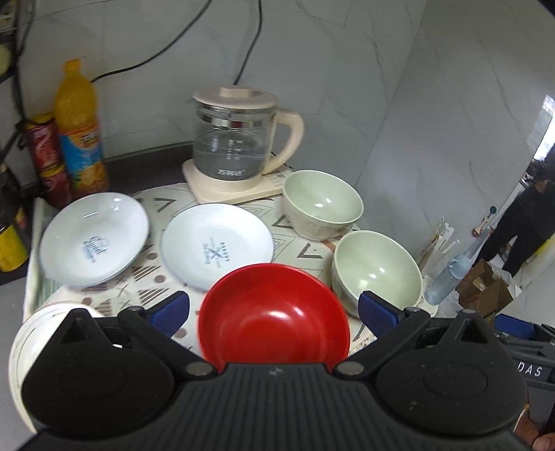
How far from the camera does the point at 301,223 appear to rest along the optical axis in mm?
418

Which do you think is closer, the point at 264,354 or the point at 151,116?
the point at 264,354

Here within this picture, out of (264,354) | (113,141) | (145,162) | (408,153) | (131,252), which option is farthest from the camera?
(408,153)

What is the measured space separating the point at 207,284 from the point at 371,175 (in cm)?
93.6

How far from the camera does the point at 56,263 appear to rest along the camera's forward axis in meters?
0.294

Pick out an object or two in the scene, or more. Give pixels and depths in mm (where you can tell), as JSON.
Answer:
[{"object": "patterned mat", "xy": [298, 250], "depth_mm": 435}, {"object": "orange drink bottle", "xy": [80, 128], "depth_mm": 308}, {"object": "glass kettle", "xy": [239, 146]}, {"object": "red bowl", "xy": [274, 312], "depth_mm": 321}]

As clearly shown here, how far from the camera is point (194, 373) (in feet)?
0.188

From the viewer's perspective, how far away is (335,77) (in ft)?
2.098

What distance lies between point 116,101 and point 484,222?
1096 mm

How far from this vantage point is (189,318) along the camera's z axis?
31.4 centimetres

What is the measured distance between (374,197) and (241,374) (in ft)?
3.738

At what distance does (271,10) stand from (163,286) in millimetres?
580

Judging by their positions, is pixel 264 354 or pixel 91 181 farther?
pixel 91 181

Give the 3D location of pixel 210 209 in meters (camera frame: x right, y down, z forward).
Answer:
(-0.110, -0.038, 0.430)

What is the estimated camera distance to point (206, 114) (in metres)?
0.378

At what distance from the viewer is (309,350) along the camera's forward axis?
290mm

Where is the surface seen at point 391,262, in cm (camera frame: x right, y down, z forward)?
(19.5, 5.2, 39.7)

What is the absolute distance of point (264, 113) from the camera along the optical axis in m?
0.396
